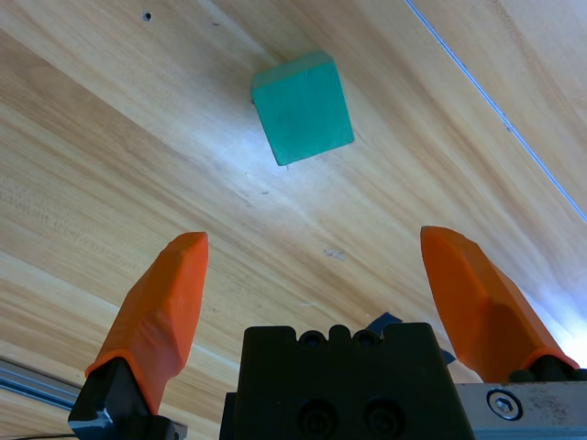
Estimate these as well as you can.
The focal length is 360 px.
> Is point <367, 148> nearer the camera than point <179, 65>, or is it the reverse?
Comparing how far point <367, 148> and point <179, 65> are from the camera, the nearer is point <179, 65>.
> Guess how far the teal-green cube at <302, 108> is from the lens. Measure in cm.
Relative to the camera, the teal-green cube at <302, 108> sits at a depth of 16.7 centimeters.
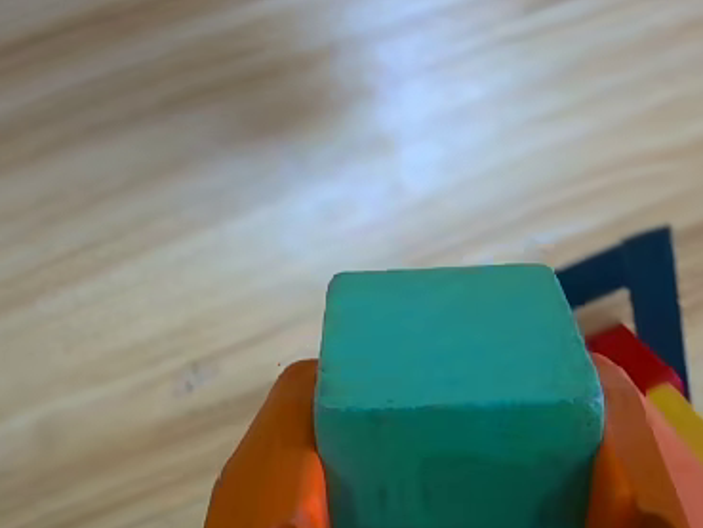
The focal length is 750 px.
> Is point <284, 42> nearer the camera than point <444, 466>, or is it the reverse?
Comparing how far point <284, 42> and point <444, 466> are from the camera, the nearer is point <444, 466>.
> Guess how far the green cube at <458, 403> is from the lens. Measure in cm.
Relative to the camera, the green cube at <458, 403> sits at a depth of 10.4 centimeters.
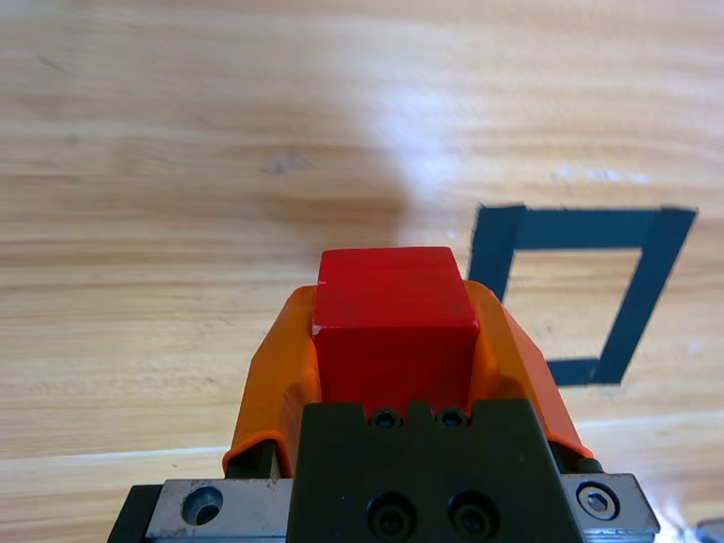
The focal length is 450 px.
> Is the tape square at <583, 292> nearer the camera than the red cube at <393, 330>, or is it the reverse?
Comparing how far the tape square at <583, 292> and the red cube at <393, 330> are from the camera, the nearer is the red cube.
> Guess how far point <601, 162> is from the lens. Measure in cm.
Relative to the camera, point <601, 162> sits at a depth of 17.7 centimeters.
